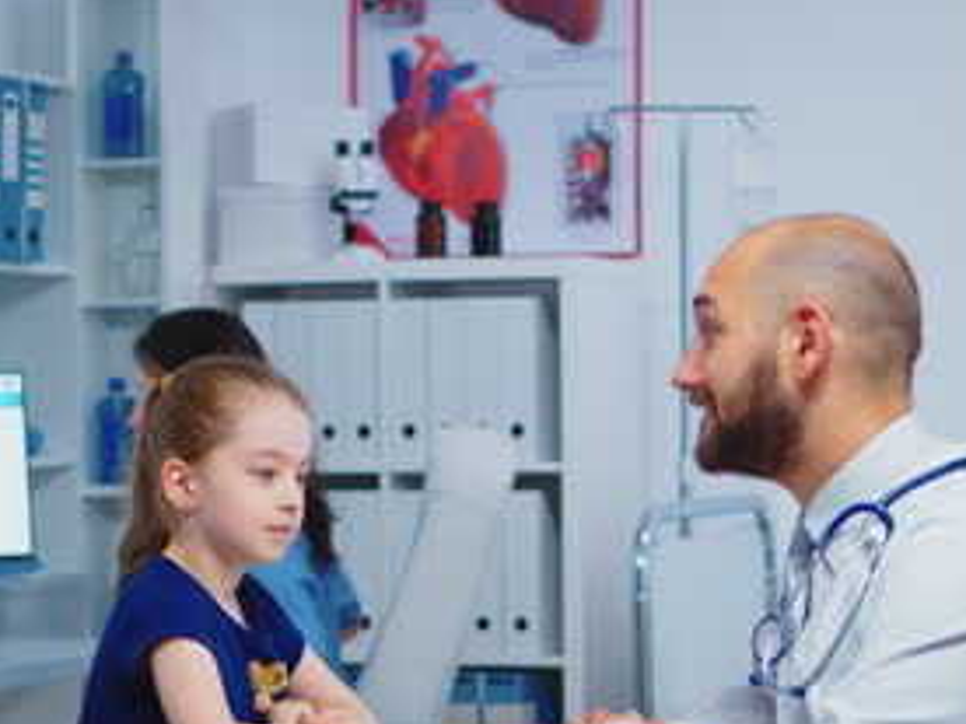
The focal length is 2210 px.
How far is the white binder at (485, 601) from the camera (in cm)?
530.1
